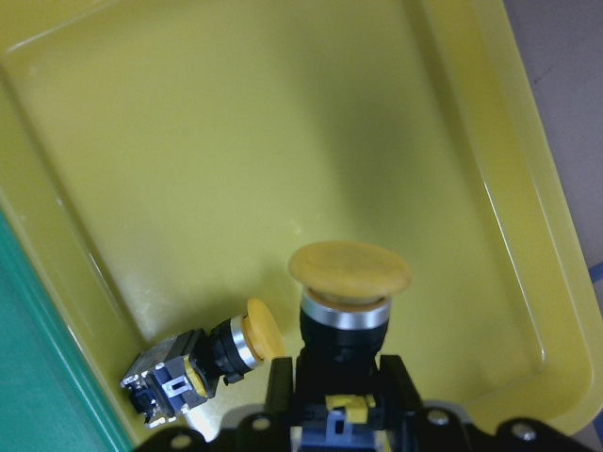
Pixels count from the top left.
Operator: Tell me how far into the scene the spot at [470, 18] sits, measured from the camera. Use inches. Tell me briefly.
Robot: That's 8.6 in.
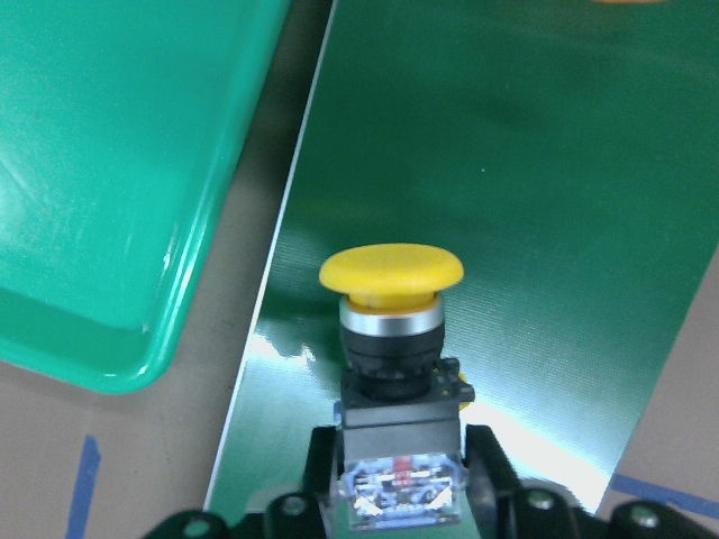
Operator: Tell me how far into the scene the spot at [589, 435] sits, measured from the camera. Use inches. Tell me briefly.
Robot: That's 7.8 in.
